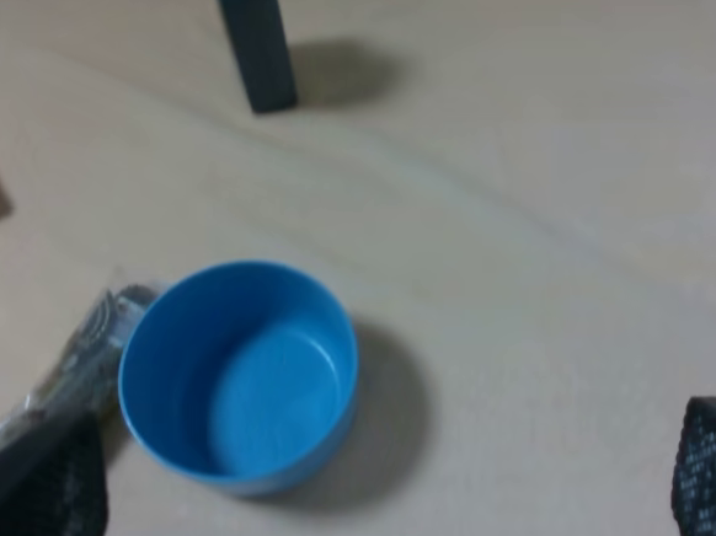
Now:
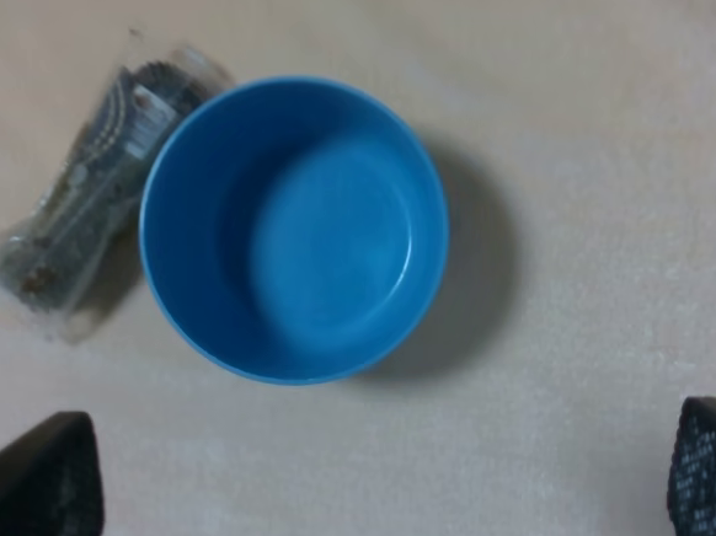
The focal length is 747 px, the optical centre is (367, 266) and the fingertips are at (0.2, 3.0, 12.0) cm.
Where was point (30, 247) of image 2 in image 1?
[27, 420]
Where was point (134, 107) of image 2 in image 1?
[117, 311]
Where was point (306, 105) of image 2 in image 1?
[248, 286]
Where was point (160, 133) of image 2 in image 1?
[136, 328]
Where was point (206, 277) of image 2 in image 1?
[172, 433]
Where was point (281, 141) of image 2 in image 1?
[231, 328]
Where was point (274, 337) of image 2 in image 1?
[230, 472]
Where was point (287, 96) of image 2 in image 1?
[232, 278]
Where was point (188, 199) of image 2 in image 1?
[157, 368]
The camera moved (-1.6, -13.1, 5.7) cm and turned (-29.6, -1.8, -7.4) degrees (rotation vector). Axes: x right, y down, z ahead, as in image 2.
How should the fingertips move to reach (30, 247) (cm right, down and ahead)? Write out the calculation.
In image 1: (27, 420)
Lens distortion: small
With the camera's turn undone = (27, 420) rotated by (29.6, 1.8, 7.4) degrees = (49, -21)
Shift in y = -21 - 247 = -268 px
Pixels from centre = -21 - 266 = -287 px
Depth = (focal length · move down - pixels from centre · move ahead) / shift = (747 · (-13.1) - (-287) · 5.7) / (-268) = (-9785.7 - (-1635.9)) / (-268) = -8149.8 / (-268) = 30.4 cm
Right of the camera ≈ -13.5 cm
Down from the camera ≈ -0.7 cm
Offset = (right, down, depth) - fingertips = (-13.5, -0.7, 30.4) - (0.2, 3.0, 12.0) = (-13.7, -3.7, 18.4) cm
Would the fingertips close on that exact spot? no
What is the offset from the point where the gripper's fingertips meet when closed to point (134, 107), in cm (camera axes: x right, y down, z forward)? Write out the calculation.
In image 1: (117, 311)
Lens distortion: small
With the camera's turn undone = (117, 311) rotated by (29.6, 1.8, 7.4) degrees = (137, -135)
Shift in y = -135 - 107 = -242 px
Pixels from centre = -135 - 266 = -401 px
Depth = (focal length · move down - pixels from centre · move ahead) / shift = (747 · (-13.1) - (-401) · 5.7) / (-242) = (-9785.7 - (-2285.7)) / (-242) = -7500 / (-242) = 31.0 cm
Right of the camera ≈ -9.5 cm
Down from the camera ≈ -6.5 cm
Offset = (right, down, depth) - fingertips = (-9.5, -6.5, 31.0) - (0.2, 3.0, 12.0) = (-9.7, -9.5, 19.0) cm
Would the fingertips close on that exact spot? no
